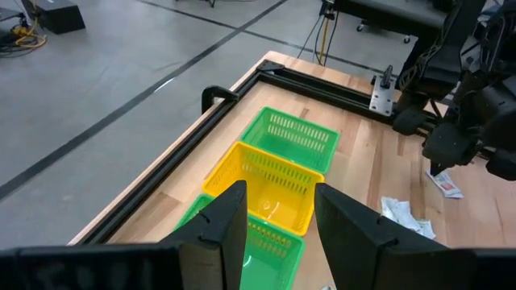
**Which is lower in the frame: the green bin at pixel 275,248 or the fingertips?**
the green bin at pixel 275,248

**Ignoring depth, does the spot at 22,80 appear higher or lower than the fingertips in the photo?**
higher

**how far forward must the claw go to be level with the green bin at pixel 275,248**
18.7 cm

